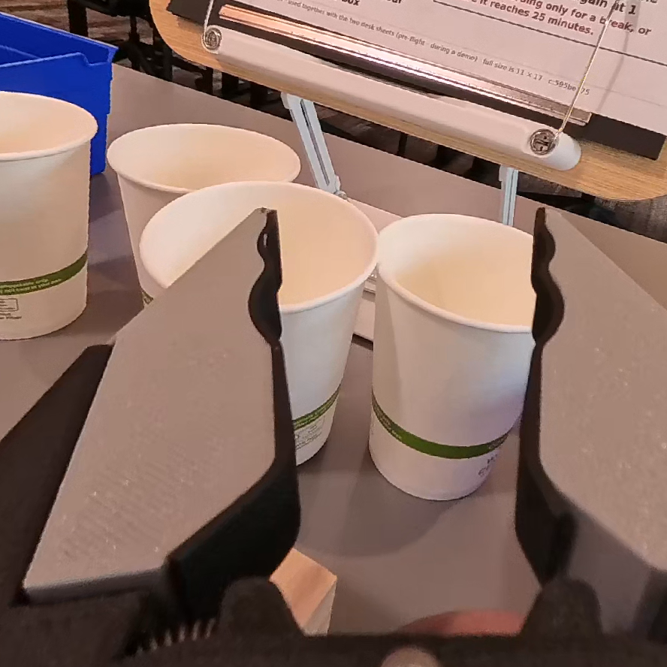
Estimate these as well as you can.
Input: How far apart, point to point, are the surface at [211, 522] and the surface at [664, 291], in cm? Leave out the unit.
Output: 48.8
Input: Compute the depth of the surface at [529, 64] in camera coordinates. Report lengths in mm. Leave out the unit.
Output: 267
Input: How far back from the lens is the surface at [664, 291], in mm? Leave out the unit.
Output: 463
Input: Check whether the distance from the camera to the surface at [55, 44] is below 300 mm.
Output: No
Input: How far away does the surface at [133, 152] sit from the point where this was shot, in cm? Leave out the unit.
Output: 30.9
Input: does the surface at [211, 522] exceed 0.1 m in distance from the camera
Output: No
